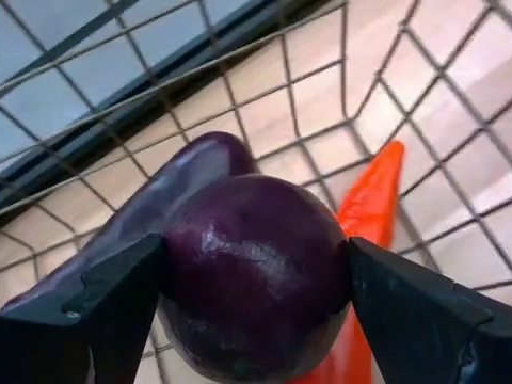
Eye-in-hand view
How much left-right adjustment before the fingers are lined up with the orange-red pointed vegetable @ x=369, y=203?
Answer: Looks like 0.059 metres to the right.
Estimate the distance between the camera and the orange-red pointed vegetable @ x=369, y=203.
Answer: About 0.160 metres from the camera.
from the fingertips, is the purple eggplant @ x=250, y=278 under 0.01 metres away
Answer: No.
